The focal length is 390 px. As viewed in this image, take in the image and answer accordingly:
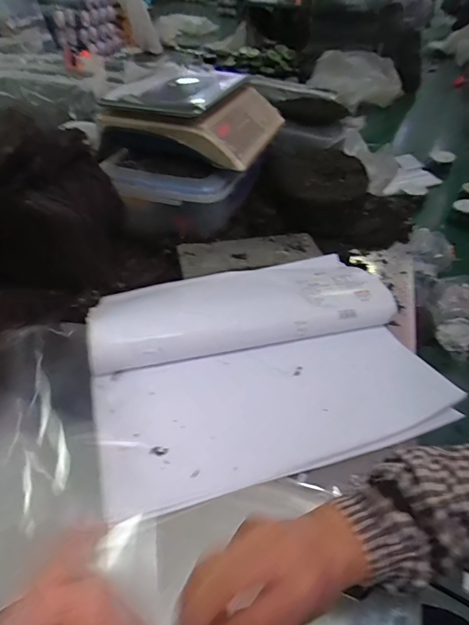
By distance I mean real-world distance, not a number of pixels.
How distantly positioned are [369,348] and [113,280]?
490 millimetres

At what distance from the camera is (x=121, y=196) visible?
2.724ft

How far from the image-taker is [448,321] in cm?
146.9

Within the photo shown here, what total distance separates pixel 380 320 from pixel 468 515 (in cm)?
44.0

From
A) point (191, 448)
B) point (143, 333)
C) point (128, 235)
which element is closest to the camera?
point (191, 448)

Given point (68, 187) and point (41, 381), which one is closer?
point (41, 381)

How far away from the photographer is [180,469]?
501 mm

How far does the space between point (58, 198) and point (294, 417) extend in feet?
1.807

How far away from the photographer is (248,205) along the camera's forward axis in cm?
94.7

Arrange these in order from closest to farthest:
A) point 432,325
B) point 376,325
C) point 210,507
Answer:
point 210,507
point 376,325
point 432,325

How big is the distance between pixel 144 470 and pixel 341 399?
0.302 m

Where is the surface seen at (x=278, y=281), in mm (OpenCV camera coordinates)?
(79, -55, 708)

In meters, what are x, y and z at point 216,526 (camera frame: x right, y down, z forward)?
(-0.020, 0.251, 0.460)

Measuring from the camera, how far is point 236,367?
60.8 cm

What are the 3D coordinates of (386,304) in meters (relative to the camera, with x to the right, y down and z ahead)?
(0.284, -0.014, 0.733)

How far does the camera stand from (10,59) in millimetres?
1583

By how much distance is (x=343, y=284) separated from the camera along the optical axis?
74.0 cm

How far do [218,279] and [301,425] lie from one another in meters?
0.282

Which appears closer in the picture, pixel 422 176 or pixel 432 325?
pixel 432 325

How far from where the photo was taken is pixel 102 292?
0.763 m

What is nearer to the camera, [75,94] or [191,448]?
[191,448]

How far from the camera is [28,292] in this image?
0.761 metres

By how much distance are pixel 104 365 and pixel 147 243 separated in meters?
0.333
